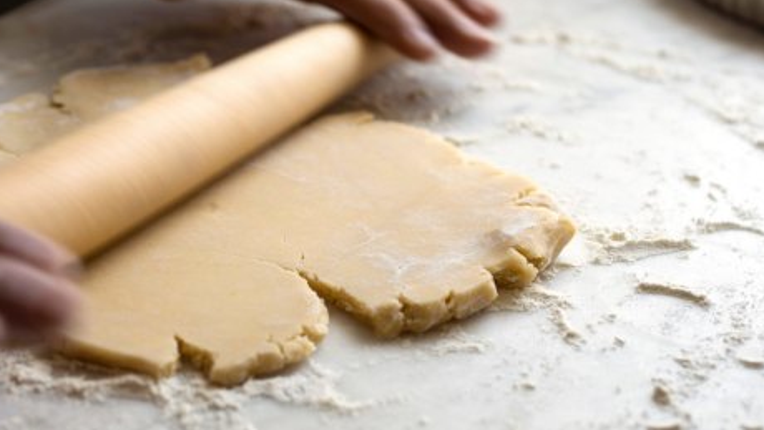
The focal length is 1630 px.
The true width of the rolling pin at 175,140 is 4.8 cm.
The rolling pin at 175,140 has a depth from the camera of 78.6 cm.
